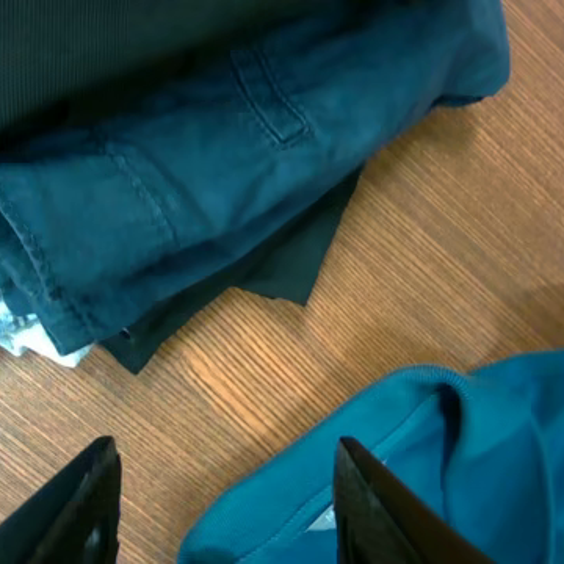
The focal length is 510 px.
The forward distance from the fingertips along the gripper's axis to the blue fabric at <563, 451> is 125 millimeters.
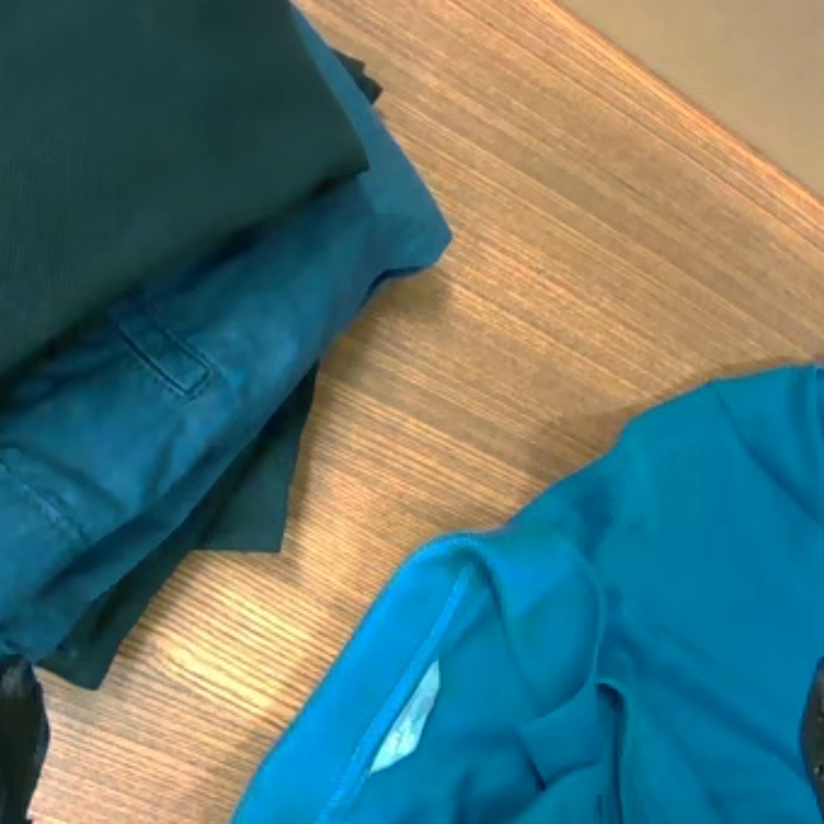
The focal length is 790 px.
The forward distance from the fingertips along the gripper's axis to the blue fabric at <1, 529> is 99 millimeters.
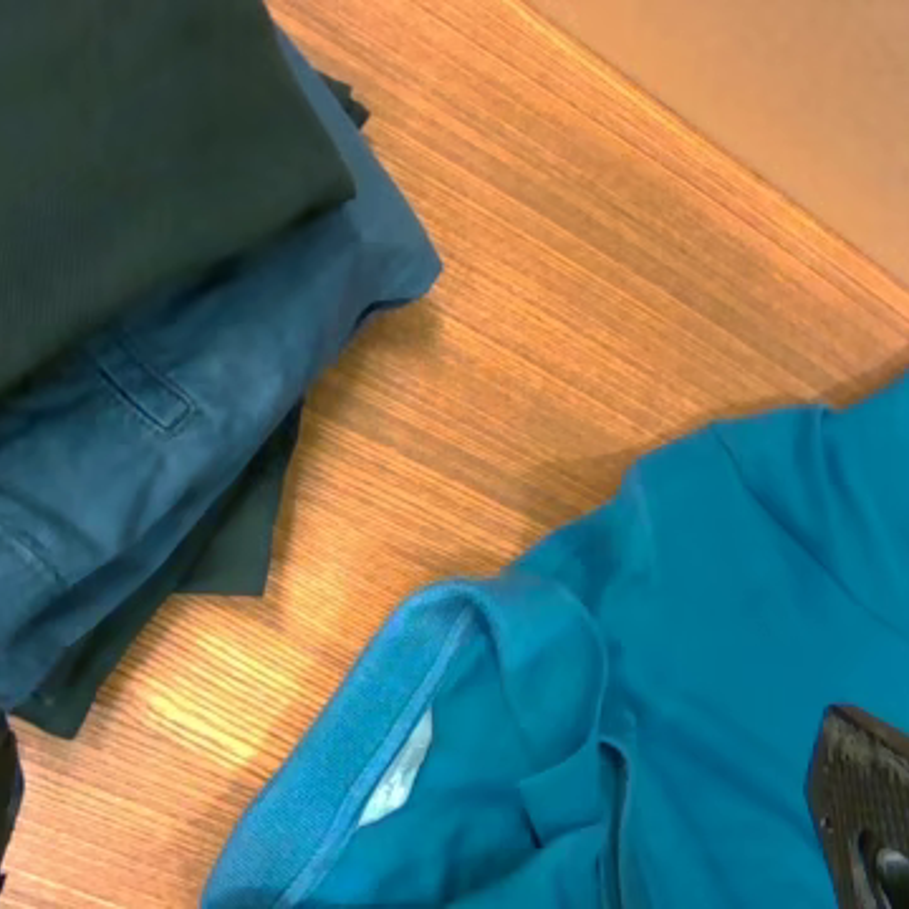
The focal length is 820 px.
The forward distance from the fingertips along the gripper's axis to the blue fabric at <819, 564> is 268 millimeters.
